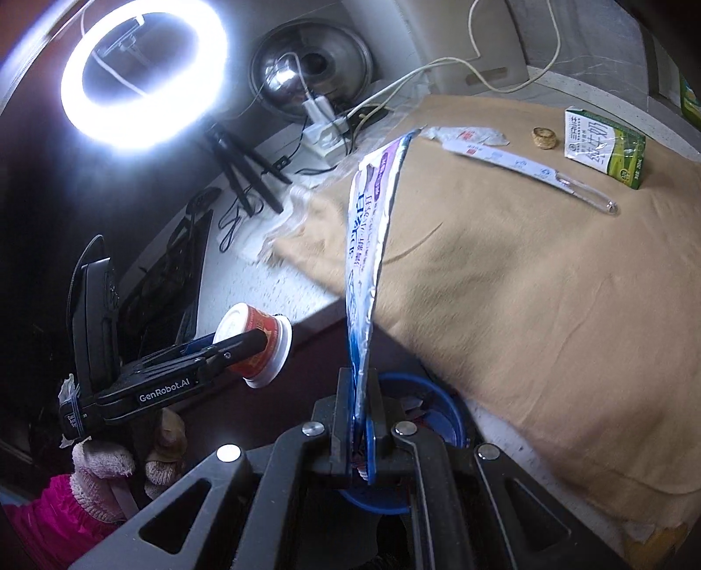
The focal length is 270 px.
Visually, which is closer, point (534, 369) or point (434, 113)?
point (534, 369)

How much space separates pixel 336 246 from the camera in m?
0.281

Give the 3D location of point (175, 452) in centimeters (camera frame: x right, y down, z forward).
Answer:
(-13.5, 11.1, 15.1)

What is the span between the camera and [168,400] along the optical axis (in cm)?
12.5

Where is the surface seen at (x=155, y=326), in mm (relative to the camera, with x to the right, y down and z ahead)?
(-366, 37, 408)

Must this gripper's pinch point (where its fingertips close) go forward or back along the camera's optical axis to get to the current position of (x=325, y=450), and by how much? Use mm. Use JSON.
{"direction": "back", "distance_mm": 54}

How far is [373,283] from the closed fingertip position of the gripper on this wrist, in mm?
62

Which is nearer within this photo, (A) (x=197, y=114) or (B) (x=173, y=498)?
(B) (x=173, y=498)

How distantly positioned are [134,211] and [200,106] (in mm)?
531

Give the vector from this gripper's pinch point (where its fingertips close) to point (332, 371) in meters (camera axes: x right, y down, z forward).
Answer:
(-0.032, 0.067, 0.293)

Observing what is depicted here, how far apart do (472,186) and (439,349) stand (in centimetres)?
19.5

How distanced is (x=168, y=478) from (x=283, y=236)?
0.282 meters

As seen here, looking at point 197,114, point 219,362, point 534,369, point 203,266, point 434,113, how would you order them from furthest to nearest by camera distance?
point 203,266, point 434,113, point 197,114, point 219,362, point 534,369

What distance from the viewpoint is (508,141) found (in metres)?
0.273

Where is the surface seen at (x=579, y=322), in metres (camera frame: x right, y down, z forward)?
(0.156, 0.011, 0.138)

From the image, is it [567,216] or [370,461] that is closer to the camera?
[370,461]

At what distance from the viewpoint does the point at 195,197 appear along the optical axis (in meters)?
0.571

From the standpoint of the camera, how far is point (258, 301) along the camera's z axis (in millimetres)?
325

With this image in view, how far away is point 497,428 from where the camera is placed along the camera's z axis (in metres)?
0.154

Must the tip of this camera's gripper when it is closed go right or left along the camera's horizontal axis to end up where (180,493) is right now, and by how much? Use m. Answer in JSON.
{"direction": "left", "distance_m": 0.045}

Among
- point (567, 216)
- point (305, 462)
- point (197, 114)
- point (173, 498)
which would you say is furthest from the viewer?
point (197, 114)

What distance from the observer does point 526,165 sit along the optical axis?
22.2cm

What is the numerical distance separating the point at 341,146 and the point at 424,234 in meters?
0.272

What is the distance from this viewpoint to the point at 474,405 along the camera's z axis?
6.67 inches

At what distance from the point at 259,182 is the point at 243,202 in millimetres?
71

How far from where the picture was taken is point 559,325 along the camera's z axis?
0.144 meters

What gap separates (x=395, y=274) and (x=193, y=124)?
37.9 cm
